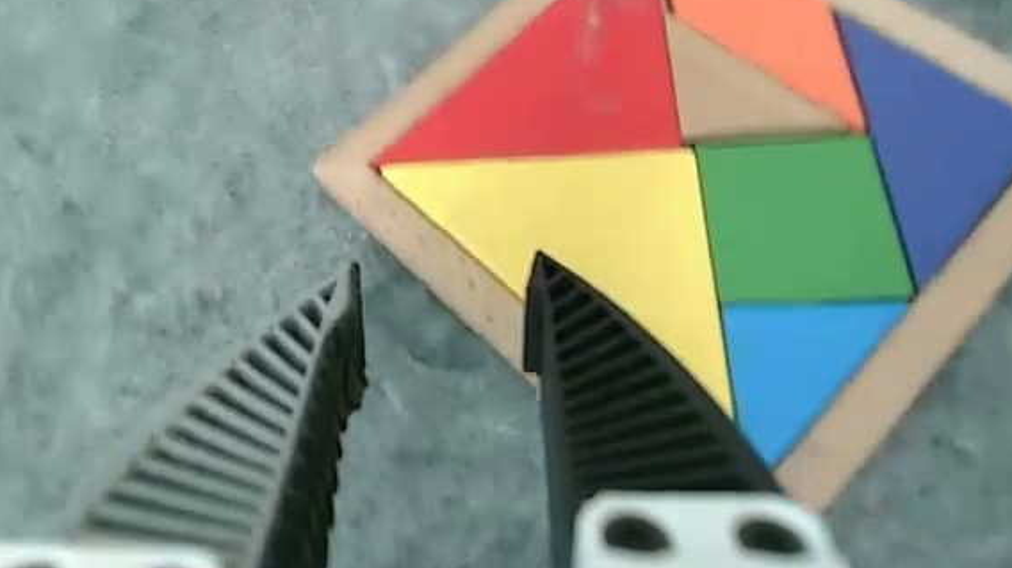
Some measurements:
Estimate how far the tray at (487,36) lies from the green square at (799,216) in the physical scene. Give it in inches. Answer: About 3.2 inches apart.
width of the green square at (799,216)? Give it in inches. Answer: The green square at (799,216): about 1.4 inches.
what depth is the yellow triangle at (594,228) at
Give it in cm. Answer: It's 17.0 centimeters away.
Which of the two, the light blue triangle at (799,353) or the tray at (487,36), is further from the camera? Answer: That would be the tray.
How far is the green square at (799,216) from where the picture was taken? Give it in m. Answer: Approximately 0.164 meters.
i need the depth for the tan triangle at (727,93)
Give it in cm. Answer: Somewhere near 18.1 centimeters.
